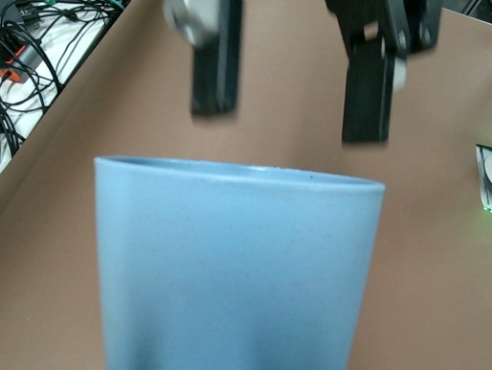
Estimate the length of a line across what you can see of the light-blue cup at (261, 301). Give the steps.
Actual size ~ 6.9 cm
Edges: (101, 301), (360, 301)
Apparent size = 360 - 101 = 259 px
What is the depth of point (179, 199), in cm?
7.7
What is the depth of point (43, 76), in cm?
79.6
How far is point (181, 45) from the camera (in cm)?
91.3
